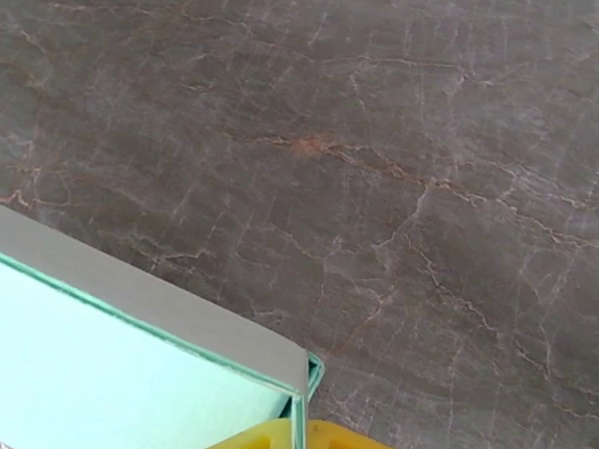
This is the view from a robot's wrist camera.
- Camera distance of pixel (x=395, y=300)? [inches]
- 9.0 in.
- What's the distance from my viewpoint to the box seen at (x=75, y=363)? [inches]
- 3.8 in.
- Taking pixel (x=146, y=385) as the reference, how far behind it is pixel (x=80, y=157) in depth? [inches]
- 7.0 in.
- Could you figure out which of pixel (x=275, y=19) and pixel (x=52, y=377) is farther away?
- Pixel (x=275, y=19).
- Now find how far the box seen at (x=75, y=363) is from pixel (x=71, y=3). [inches]
- 11.0 in.
- What's the distance between pixel (x=80, y=157) and pixel (x=146, y=385)? [inches]
- 8.2 in.
- Which lies at the greater depth: pixel (x=75, y=380) or pixel (x=71, y=3)?
- Pixel (x=71, y=3).
